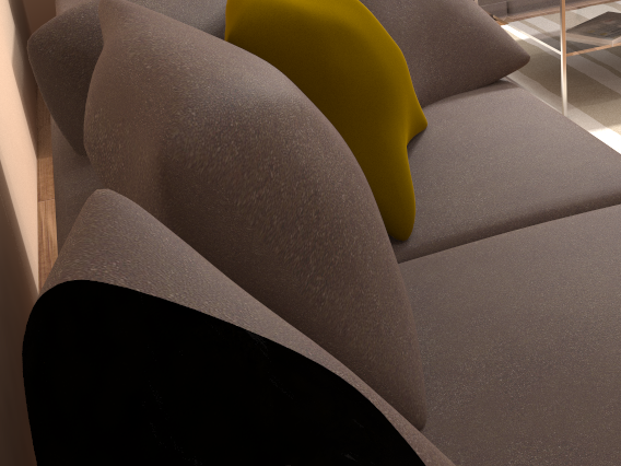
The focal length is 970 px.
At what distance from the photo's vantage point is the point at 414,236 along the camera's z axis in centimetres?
198

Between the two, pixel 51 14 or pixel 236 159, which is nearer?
pixel 236 159

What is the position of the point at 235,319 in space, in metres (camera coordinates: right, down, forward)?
(-0.07, 0.08, 0.89)

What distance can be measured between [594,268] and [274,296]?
2.26 ft

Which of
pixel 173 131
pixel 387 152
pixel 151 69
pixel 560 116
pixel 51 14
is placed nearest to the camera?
pixel 173 131

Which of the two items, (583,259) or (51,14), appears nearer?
(583,259)

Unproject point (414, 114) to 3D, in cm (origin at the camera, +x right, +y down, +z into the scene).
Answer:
(24, -28, 224)

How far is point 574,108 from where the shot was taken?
152 inches

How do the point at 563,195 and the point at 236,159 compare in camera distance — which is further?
the point at 563,195

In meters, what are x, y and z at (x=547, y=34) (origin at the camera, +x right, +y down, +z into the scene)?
(0.98, -0.82, 3.92)

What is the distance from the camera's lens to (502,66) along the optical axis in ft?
8.75

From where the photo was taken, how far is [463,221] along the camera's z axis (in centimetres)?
200

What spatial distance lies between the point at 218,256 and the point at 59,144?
97cm

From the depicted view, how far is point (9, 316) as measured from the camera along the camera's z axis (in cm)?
239

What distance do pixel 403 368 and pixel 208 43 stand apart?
596 mm

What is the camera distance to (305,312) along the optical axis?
1.36 m

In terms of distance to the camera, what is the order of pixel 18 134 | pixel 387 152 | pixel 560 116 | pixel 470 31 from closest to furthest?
pixel 387 152 < pixel 560 116 < pixel 470 31 < pixel 18 134

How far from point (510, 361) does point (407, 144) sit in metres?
0.79

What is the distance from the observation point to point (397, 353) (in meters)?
1.44

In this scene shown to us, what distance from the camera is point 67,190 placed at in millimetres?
1885

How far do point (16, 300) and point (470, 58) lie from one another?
137cm

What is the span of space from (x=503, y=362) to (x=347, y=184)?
377 mm

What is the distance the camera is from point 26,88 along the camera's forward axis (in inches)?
175
